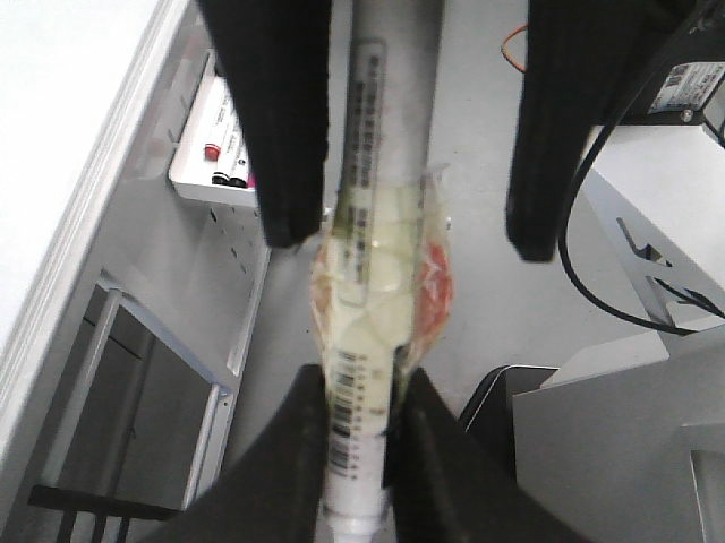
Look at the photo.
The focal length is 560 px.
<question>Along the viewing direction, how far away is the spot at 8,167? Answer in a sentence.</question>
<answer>The camera's distance to the spot at 8,167 comes out to 28 centimetres.</answer>
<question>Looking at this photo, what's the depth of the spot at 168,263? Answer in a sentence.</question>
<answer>In camera coordinates, the spot at 168,263 has a depth of 49 centimetres.</answer>
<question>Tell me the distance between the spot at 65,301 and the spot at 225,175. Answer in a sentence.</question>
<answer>The spot at 65,301 and the spot at 225,175 sit about 22 centimetres from each other.</answer>
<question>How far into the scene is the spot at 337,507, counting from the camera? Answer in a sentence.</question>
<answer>Along the camera's viewing axis, the spot at 337,507 is 10 centimetres out.</answer>
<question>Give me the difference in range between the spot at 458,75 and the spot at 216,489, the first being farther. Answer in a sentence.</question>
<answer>Seen from the camera, the spot at 458,75 lies further off than the spot at 216,489 by about 139 centimetres.</answer>
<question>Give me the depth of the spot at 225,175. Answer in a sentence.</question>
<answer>Looking through the camera, the spot at 225,175 is about 49 centimetres away.</answer>
